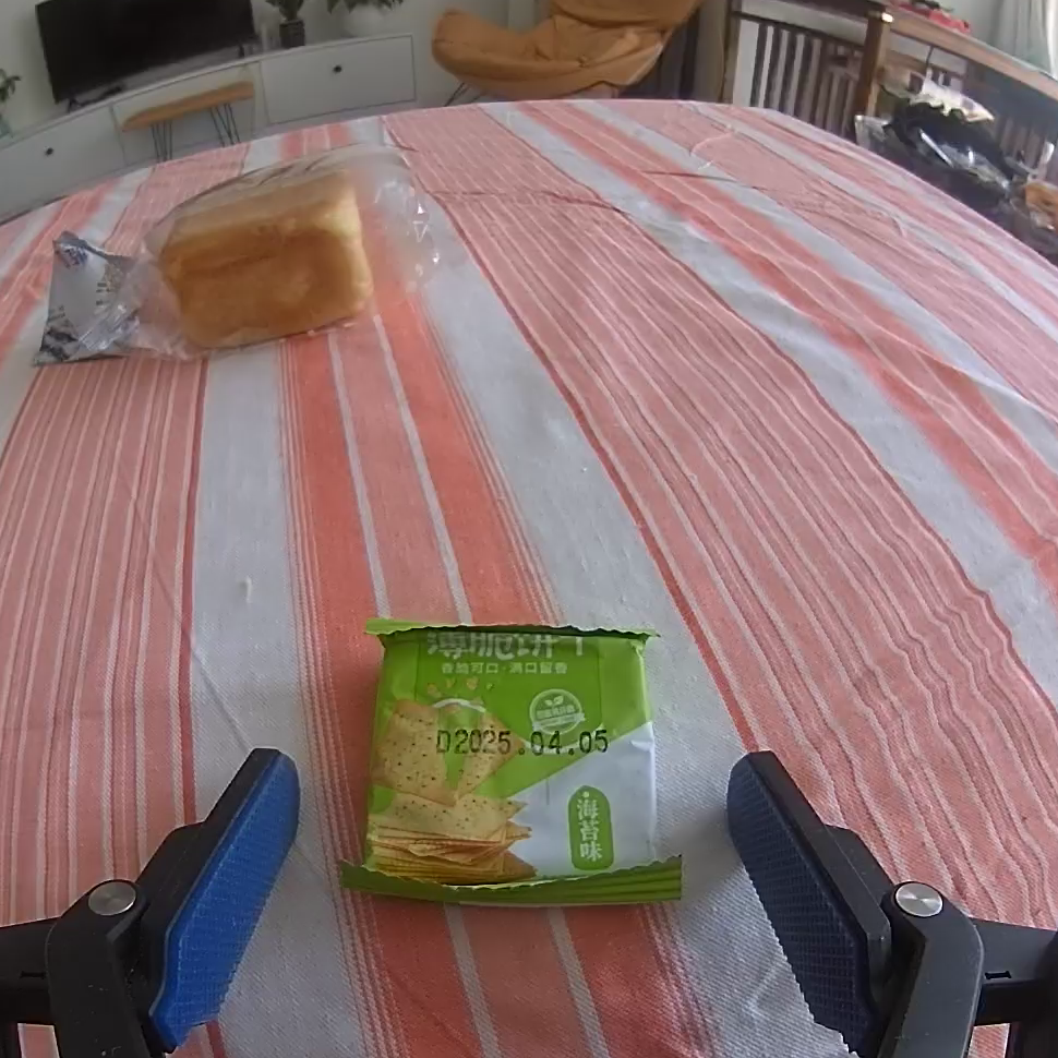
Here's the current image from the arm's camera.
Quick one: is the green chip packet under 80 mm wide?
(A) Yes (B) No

A

